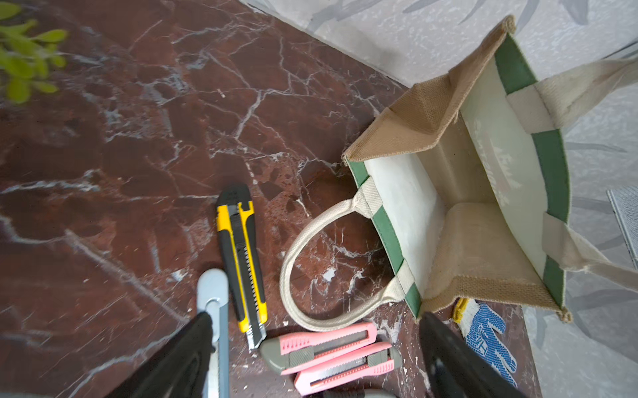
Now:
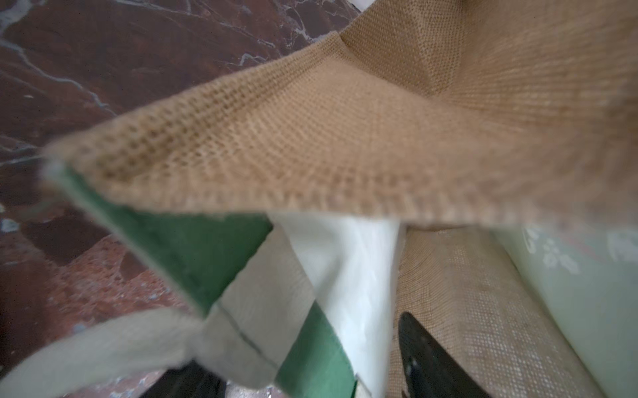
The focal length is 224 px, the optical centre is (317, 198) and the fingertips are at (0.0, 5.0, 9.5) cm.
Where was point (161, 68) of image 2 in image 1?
[298, 120]
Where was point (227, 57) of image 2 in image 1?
[323, 113]
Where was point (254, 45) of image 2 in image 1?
[335, 106]
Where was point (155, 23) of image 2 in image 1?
[296, 101]
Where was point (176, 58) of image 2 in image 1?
[304, 116]
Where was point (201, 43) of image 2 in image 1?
[313, 108]
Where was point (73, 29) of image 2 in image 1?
[271, 108]
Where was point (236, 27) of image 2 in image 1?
[327, 98]
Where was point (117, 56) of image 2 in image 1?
[284, 117]
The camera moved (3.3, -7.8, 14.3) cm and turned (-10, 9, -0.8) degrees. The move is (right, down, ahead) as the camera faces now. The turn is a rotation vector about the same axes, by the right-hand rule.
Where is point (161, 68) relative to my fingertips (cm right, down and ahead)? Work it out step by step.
Match in image 1: (298, 120)
Lens distortion: small
Without the rotation = (298, 120) rotated by (10, -9, 0.8) degrees = (260, 69)
Parallax in x = 260 − 161 = 99 px
Pixels from centre = 260 − 317 = -57 px
Depth = (focal length × move right − pixels from centre × move ahead) ÷ parallax = (224 × 3.3 − (-57) × 14.3) ÷ 99 = (739.2 − (-815.1)) ÷ 99 = 1554.3 ÷ 99 = 15.7 cm
Right of the camera ≈ -11.0 cm
Down from the camera ≈ -8.5 cm
From the fingertips = (right, down, depth) − fingertips = (-11.0, -8.5, 15.7) − (0.0, 5.0, 9.5) = (-11.0, -13.5, 6.2) cm
Between the fingers? no
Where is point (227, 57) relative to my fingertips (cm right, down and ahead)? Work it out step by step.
Match in image 1: (323, 113)
Lens distortion: small
Without the rotation = (323, 113) rotated by (10, -9, 0.8) degrees = (288, 63)
Parallax in x = 288 − 227 = 61 px
Pixels from centre = 288 − 317 = -29 px
Depth = (focal length × move right − pixels from centre × move ahead) ÷ parallax = (224 × 3.3 − (-29) × 14.3) ÷ 61 = (739.2 − (-414.7)) ÷ 61 = 1153.9 ÷ 61 = 18.9 cm
Right of the camera ≈ -7.6 cm
Down from the camera ≈ -11.2 cm
From the fingertips = (right, down, depth) − fingertips = (-7.6, -11.2, 18.9) − (0.0, 5.0, 9.5) = (-7.6, -16.2, 9.4) cm
Between the fingers? no
